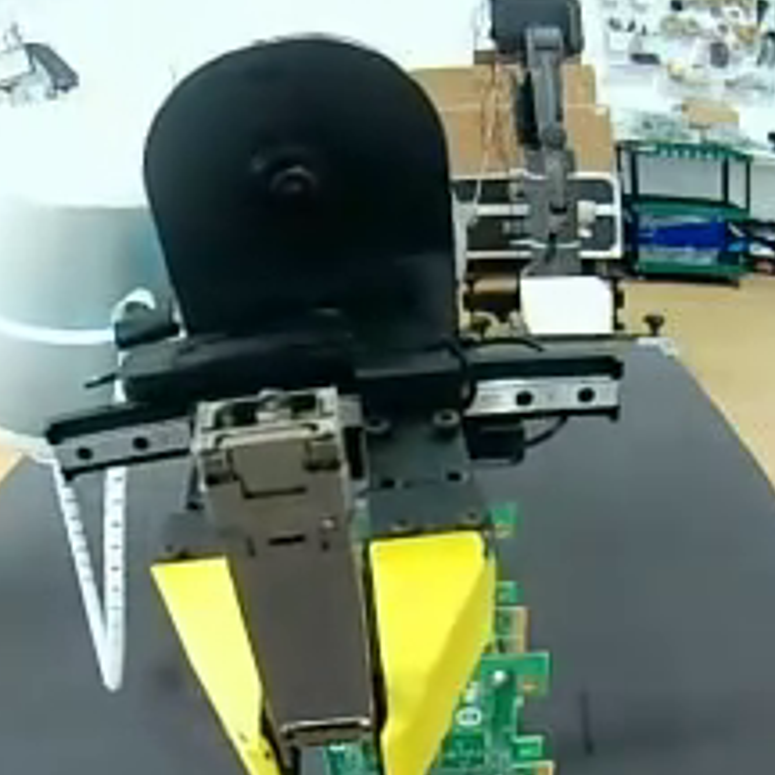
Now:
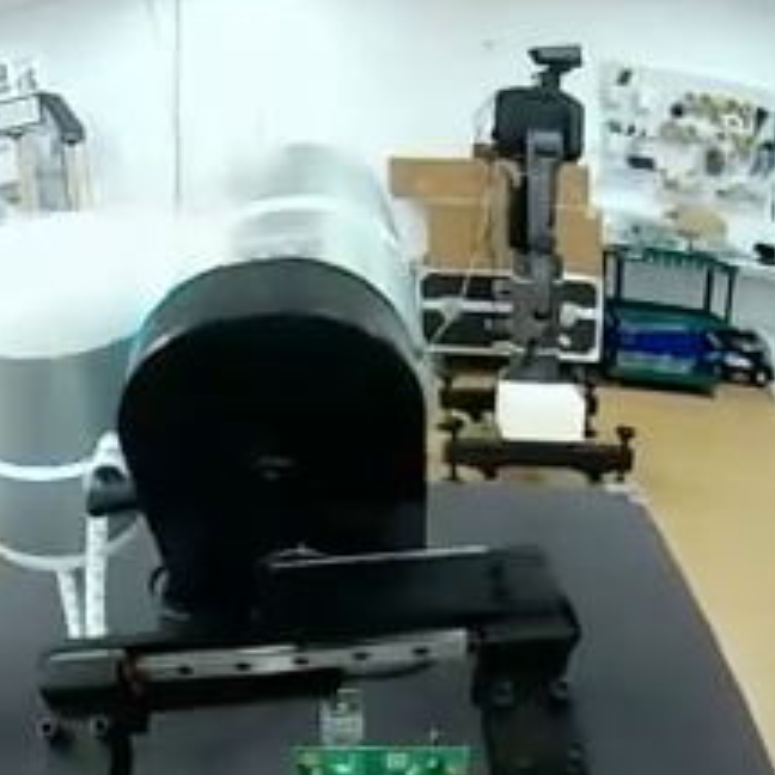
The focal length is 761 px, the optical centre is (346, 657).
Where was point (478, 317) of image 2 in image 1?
[495, 220]
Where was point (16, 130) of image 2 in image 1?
[6, 83]
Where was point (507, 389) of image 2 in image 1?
[531, 285]
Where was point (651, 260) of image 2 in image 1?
[664, 153]
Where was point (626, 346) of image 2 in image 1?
[647, 240]
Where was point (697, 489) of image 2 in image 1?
[733, 377]
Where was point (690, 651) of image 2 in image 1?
[741, 483]
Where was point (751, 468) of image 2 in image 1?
out of view
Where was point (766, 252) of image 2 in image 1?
out of view
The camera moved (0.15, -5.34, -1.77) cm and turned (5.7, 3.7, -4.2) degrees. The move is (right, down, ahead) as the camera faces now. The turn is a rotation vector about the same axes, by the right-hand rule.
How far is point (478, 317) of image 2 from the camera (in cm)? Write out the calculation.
Match in image 1: (495, 220)
Lens distortion: too large to triangulate
Estimated depth ≈ 322.8 cm
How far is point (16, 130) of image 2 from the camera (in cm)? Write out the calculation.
Match in image 1: (6, 83)
Lens distortion: too large to triangulate
Estimated depth ≈ 297.4 cm
